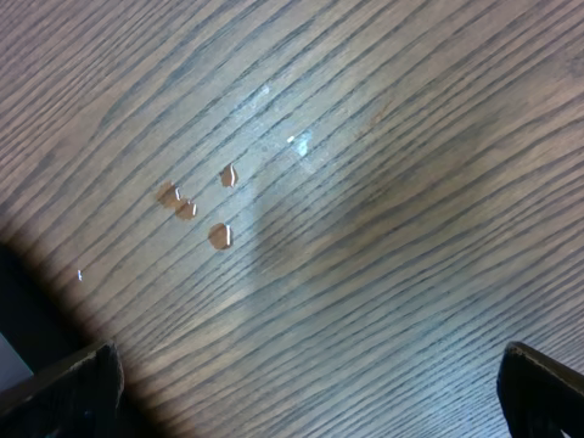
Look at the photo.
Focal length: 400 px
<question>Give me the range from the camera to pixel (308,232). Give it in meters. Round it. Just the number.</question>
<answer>0.20</answer>
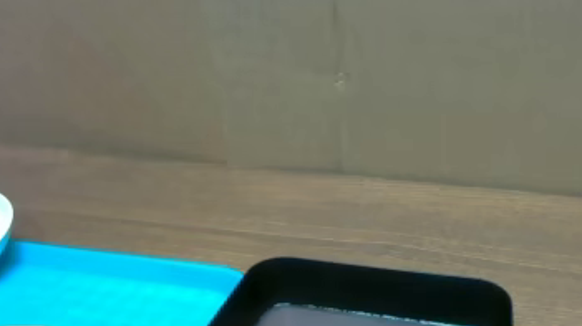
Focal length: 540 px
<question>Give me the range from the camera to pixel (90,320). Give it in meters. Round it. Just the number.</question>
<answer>0.42</answer>
